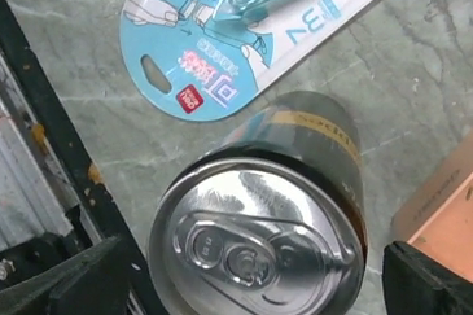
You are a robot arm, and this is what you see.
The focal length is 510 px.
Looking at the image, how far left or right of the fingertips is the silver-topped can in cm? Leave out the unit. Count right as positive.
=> -0.1
